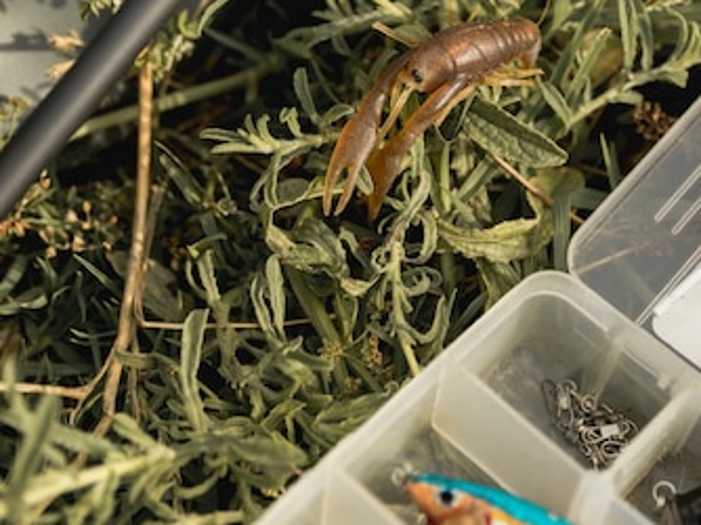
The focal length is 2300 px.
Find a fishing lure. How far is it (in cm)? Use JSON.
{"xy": [439, 91], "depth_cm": 59.4}
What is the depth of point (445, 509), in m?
0.544
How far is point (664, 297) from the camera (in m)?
0.599
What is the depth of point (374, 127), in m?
0.594
